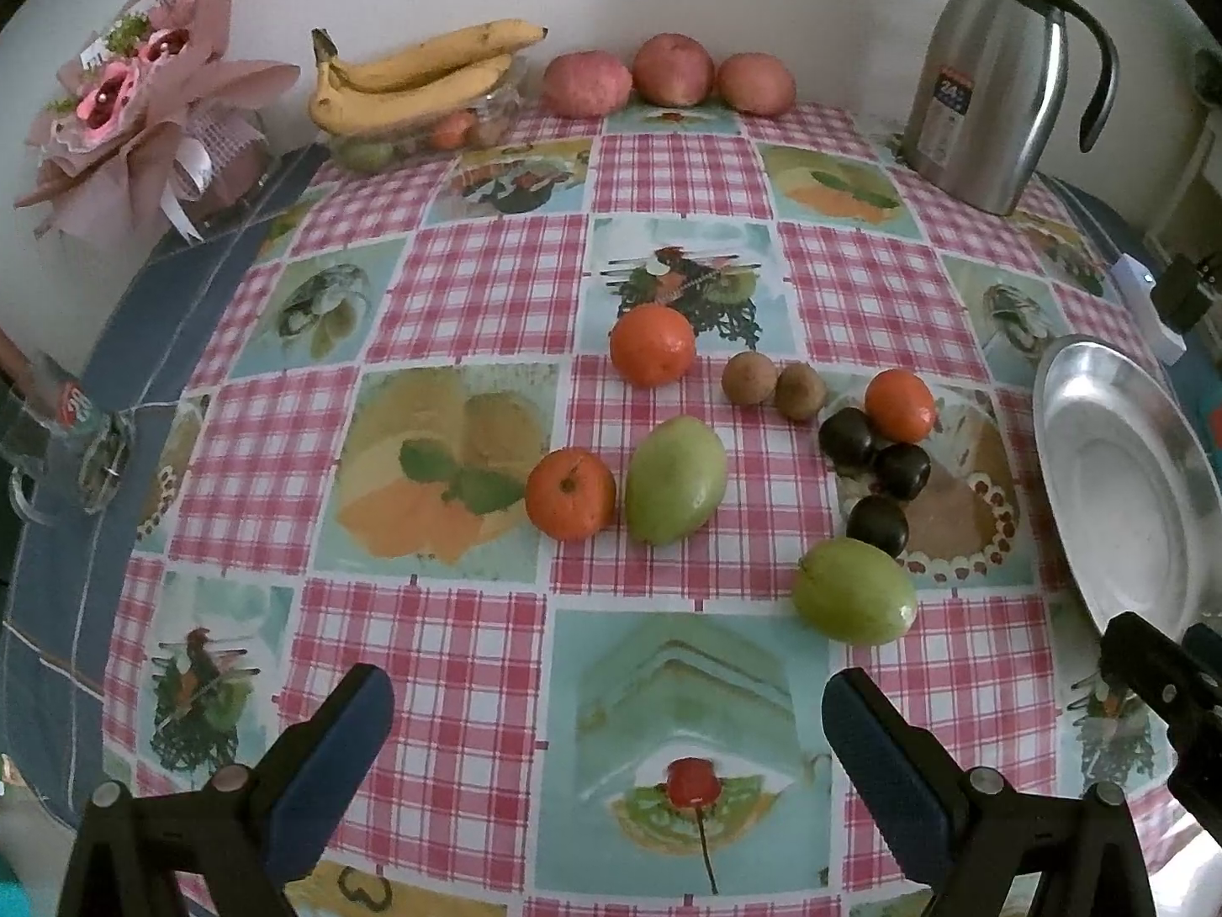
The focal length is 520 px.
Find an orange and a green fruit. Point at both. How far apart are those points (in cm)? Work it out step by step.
Orange: pixel (653, 347), depth ≈ 21.6 cm
Green fruit: pixel (676, 473), depth ≈ 18.9 cm
Difference in the image plane ≈ 5.8 cm
Depth difference = 21.6 - 18.9 = 2.7 cm
Straight-line distance = √(difference in the image plane² + depth difference²) = √(5.8² + 2.7²) = 6.4 cm
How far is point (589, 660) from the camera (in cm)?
19.7
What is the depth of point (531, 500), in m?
0.201
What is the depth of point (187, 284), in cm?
33.3
